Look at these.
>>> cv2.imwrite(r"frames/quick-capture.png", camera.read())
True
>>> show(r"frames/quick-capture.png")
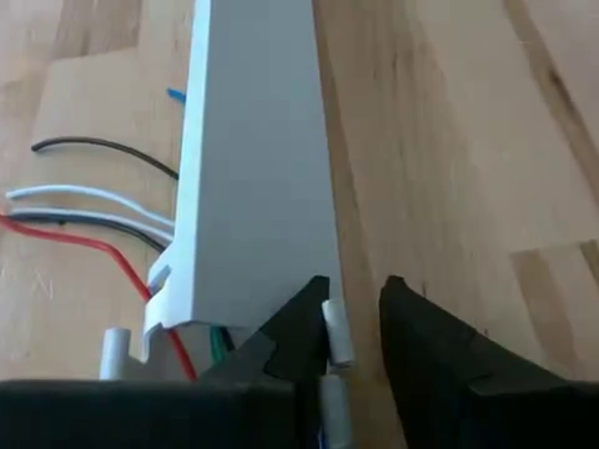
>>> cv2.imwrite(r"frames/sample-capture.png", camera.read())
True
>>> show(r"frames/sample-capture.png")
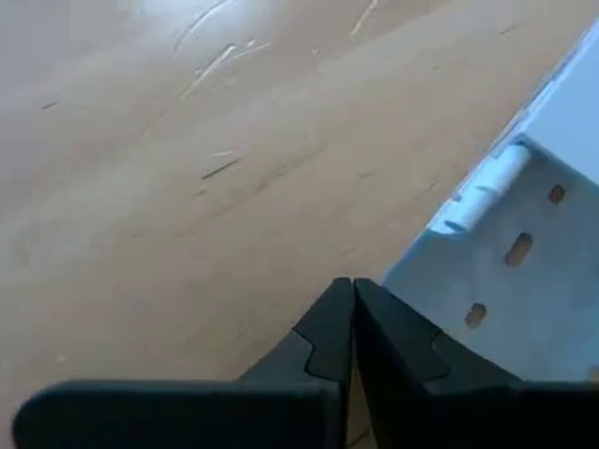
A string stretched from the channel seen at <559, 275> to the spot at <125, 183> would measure 13 centimeters.
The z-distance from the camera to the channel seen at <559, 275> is 11 centimeters.
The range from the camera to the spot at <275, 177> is 12 centimeters.
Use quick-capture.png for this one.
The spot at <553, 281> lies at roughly 10 centimeters from the camera.
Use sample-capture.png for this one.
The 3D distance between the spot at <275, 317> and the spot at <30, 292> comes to 6 centimeters.
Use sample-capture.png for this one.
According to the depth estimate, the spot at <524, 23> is 15 centimeters from the camera.
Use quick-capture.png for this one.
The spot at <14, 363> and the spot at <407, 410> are 10 centimeters apart.
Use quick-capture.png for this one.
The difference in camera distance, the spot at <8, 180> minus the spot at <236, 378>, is 8 centimeters.
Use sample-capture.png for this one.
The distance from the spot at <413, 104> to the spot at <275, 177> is 5 centimeters.
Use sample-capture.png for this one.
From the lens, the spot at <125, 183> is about 12 centimeters away.
